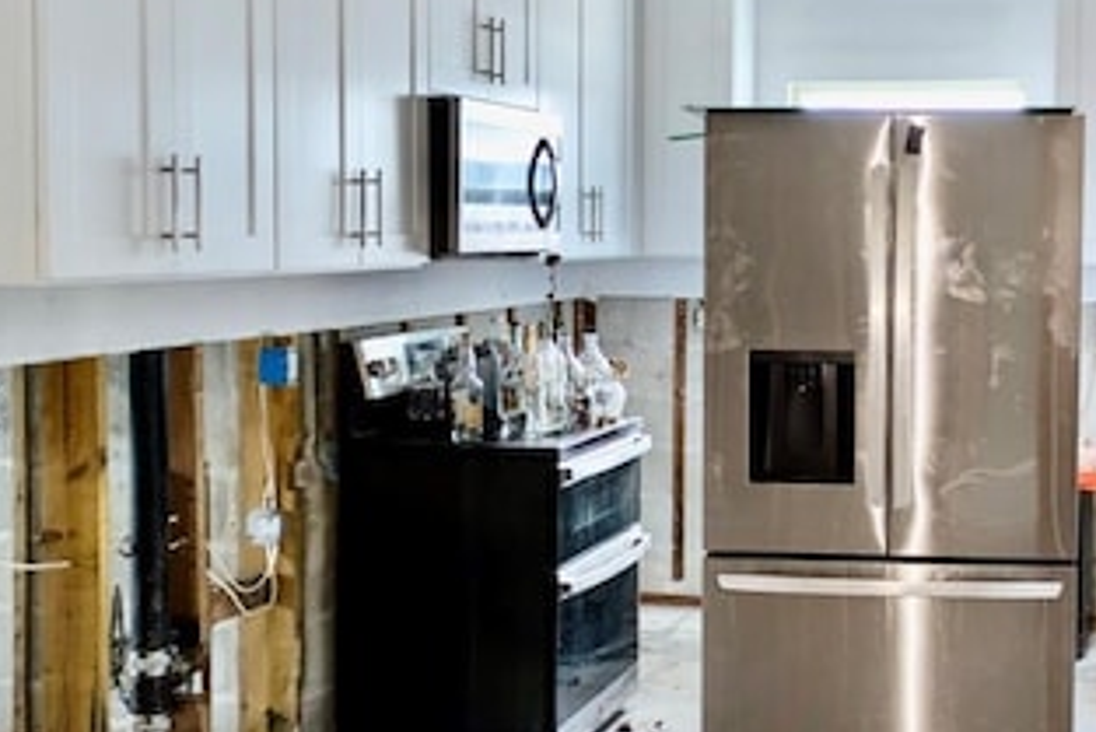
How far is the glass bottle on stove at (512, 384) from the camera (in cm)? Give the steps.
Edges: (510, 340), (514, 441)
Real size ≈ 30.1 cm
Size in the image = √((514 − 510)² + (441 − 340)²) = 101 px
Focal length ≈ 1550 px
Depth = focal length × real size ÷ size in the image = 1550 × 30.1 ÷ 101 = 461.9 cm
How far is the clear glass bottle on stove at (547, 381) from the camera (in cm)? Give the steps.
Edges: (547, 335), (546, 437)
Real size ≈ 30.8 cm
Size in the image = √((547 − 546)² + (437 − 335)²) = 102 px
Depth = focal length × real size ÷ size in the image = 1550 × 30.8 ÷ 102 = 468.0 cm
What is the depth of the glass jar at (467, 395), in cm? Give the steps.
Edges: (463, 335), (466, 441)
Real size ≈ 30.6 cm
Size in the image = √((466 − 463)² + (441 − 335)²) = 106 px
Depth = focal length × real size ÷ size in the image = 1550 × 30.6 ÷ 106 = 447.5 cm
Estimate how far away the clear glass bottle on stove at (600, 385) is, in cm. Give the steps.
Edges: (589, 332), (611, 425)
Real size ≈ 29.8 cm
Size in the image = √((611 − 589)² + (425 − 332)²) = 96 px
Depth = focal length × real size ÷ size in the image = 1550 × 29.8 ÷ 96 = 481.1 cm
